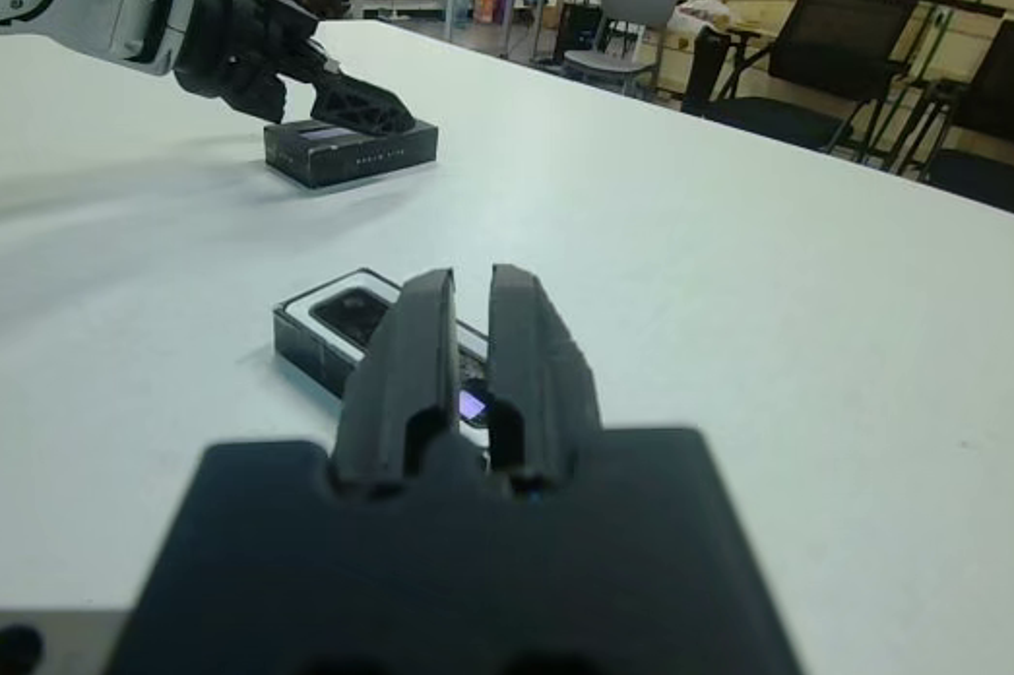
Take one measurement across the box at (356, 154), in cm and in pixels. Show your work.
Physical span ≈ 12.7 cm
Opposite edges: (266, 154), (435, 154)
Apparent span = 435 - 266 = 169 px
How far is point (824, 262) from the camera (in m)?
0.393
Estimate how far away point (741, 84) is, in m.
2.867
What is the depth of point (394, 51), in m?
0.835
